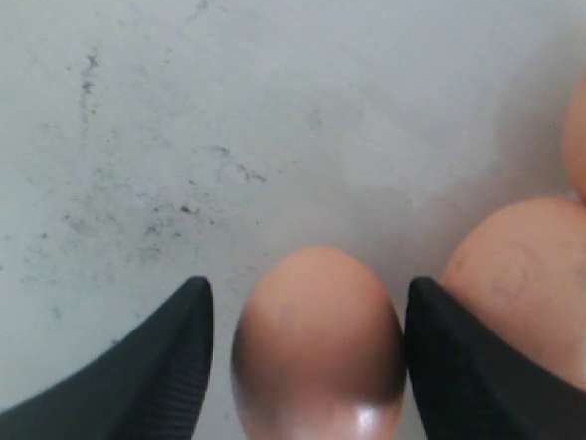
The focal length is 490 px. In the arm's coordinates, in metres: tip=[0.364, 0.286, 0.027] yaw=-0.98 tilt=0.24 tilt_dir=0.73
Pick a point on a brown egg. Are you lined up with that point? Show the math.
Brown egg: pixel (319, 370)
Going straight down, the gripper lands at: (314, 310)
Gap right in the image: about 0.002 m
Gap up in the image: about -0.005 m
Image right, in the arm's axes = (cos(yaw), sin(yaw)) = (cos(-0.98), sin(-0.98)) = (0.557, -0.830)
Image up, in the arm's axes = (-sin(yaw), cos(yaw)) = (0.830, 0.557)
Move = gap right * image right + gap up * image up = 0.002 * (0.557, -0.830) + (-0.005) * (0.830, 0.557) = (-0.003, -0.004) m
Target = tip + move = (0.364, 0.286) + (-0.003, -0.004) = (0.361, 0.282) m
Length of the move = sqrt((-0.003)^2 + (-0.004)^2) = 0.005 m
Lined up (within 0.02 m)? 0.005 < 0.02, so yes
